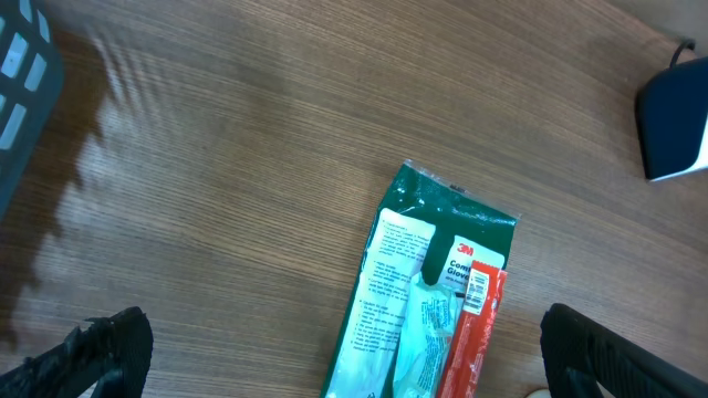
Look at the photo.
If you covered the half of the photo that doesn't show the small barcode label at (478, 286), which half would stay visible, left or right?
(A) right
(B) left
A
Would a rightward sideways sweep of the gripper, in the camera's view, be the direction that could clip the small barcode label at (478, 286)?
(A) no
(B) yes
B
